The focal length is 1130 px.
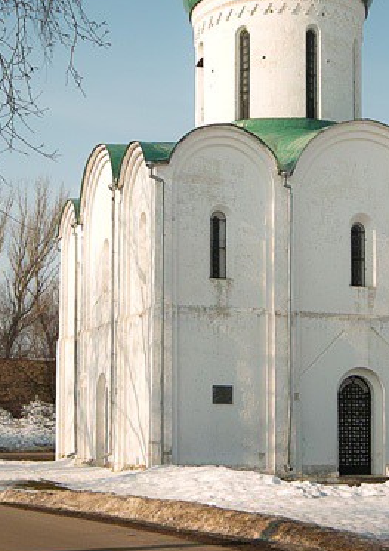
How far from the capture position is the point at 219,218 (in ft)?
77.0

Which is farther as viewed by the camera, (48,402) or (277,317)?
(48,402)

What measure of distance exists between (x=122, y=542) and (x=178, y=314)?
10.7 metres

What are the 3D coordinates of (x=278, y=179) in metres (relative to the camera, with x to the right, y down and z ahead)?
(1.77, -2.00, 23.58)

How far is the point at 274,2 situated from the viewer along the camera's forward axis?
26120 mm

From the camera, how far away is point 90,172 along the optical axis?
28.1 meters

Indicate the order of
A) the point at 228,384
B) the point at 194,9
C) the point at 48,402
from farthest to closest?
the point at 48,402 → the point at 194,9 → the point at 228,384

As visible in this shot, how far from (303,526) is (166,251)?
35.4 ft

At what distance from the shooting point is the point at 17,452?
38.9 meters

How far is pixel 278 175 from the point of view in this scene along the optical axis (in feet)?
77.3

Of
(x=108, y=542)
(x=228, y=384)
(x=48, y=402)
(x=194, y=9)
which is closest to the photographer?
(x=108, y=542)

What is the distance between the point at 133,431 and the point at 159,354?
1.87 m

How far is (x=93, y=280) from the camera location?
2779 cm

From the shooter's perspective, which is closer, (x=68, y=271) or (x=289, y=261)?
(x=289, y=261)

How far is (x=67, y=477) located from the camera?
73.7ft

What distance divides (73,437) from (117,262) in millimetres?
6232

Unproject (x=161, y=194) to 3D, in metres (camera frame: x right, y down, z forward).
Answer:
(-0.65, -1.63, 22.88)

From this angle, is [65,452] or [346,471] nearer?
[346,471]

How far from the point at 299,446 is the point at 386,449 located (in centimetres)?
213

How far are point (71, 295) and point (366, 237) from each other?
352 inches

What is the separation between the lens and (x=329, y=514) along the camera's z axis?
47.7 ft

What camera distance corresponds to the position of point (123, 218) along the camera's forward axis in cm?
2502

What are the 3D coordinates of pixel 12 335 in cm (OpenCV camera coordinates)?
(-822, 269, 5187)
